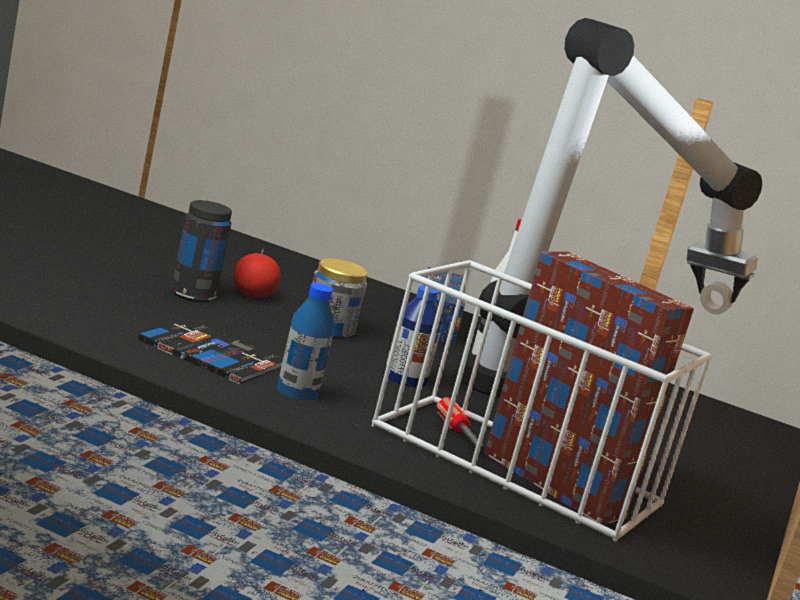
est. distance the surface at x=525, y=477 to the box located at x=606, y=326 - 24 cm.
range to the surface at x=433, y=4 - 476 cm.
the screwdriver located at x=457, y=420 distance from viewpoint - 173 cm.
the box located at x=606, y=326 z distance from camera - 155 cm.
